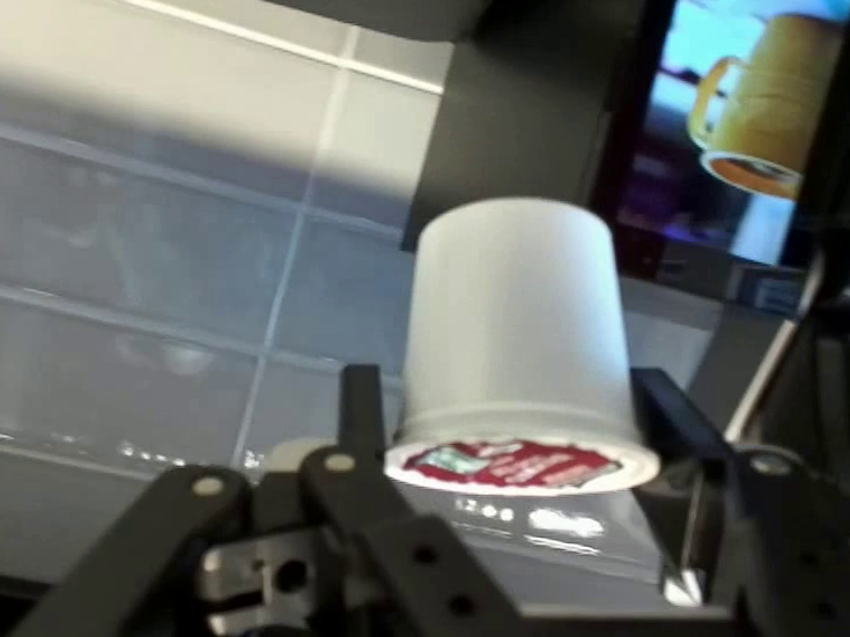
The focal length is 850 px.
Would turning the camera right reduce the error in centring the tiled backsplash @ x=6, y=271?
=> no
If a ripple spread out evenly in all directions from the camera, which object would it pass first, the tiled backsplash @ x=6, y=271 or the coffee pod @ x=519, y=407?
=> the coffee pod
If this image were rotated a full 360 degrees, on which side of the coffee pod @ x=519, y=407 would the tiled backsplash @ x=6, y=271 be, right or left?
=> left
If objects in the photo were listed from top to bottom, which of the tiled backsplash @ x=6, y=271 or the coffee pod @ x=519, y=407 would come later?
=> the coffee pod
